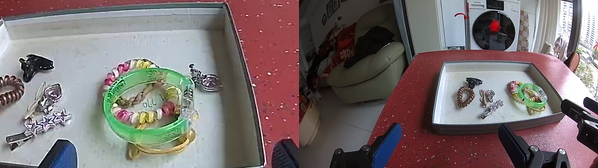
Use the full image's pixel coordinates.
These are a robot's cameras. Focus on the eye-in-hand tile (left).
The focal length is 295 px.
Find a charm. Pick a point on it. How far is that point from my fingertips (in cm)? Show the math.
Where the fingertips would meet: pixel (175, 148), depth ≈ 12.9 cm
Charm: pixel (205, 80), depth ≈ 26.6 cm
Forward = object depth − fingertip depth = 26.6 − 12.9 = 13.7 cm
Right of the fingertips ≈ 2.9 cm
Down from the fingertips ≈ -2.4 cm
Straight-line distance = √(forward² + right² + down²) = √(13.7² + 2.9² + (-2.4)²) = 14.2 cm
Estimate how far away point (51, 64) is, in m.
0.29
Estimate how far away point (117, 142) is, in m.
0.23
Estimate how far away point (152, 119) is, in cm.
23.3
